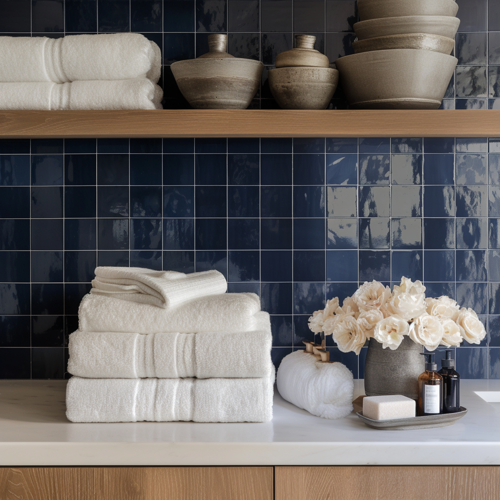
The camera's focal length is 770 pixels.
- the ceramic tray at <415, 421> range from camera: 4.7 ft
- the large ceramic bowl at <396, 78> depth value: 5.2 ft
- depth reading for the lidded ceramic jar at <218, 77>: 5.2 ft
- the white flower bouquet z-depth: 4.9 ft
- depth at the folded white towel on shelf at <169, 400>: 4.8 ft
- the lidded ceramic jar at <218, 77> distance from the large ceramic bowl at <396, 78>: 1.2 ft
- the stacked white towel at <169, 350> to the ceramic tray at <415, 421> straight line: 1.6 ft
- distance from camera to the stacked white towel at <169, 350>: 4.8 ft
